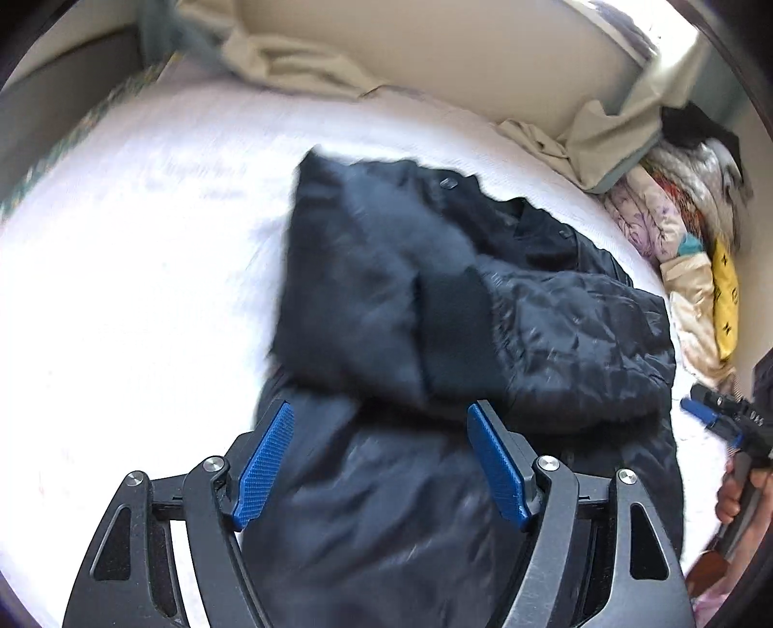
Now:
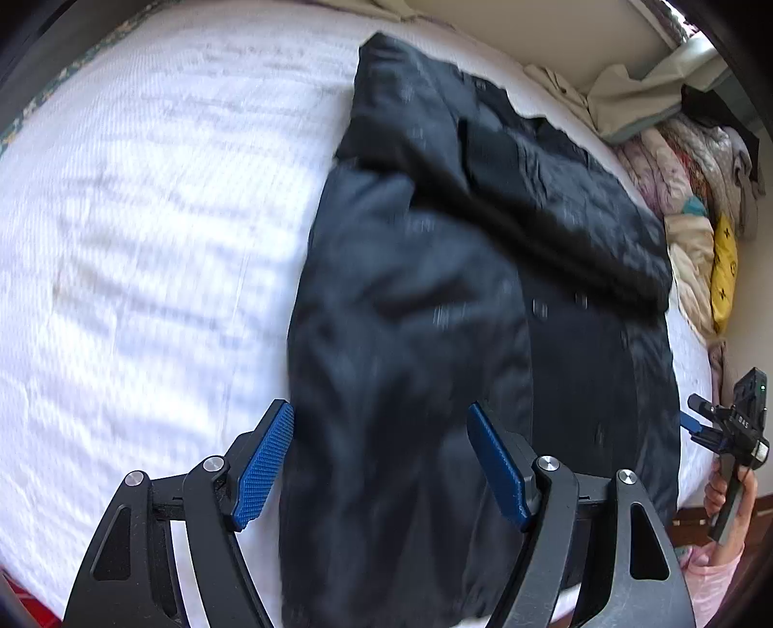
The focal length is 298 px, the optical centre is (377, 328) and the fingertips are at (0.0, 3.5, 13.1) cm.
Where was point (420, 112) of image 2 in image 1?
[356, 295]
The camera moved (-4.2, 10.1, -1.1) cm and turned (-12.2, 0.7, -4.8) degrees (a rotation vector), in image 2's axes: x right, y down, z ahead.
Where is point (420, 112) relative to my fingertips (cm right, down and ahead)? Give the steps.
In image 1: (356, 295)
Lens distortion: too large to triangulate
Estimated depth ≈ 17.8 cm
Right of the camera ≈ 3.2 cm
Down from the camera ≈ -16.2 cm
From the fingertips = (right, down, depth) - fingertips = (3.2, -16.2, 17.8) - (0.0, 3.5, 13.1) = (3.2, -19.7, 4.7) cm
Between the fingers? no
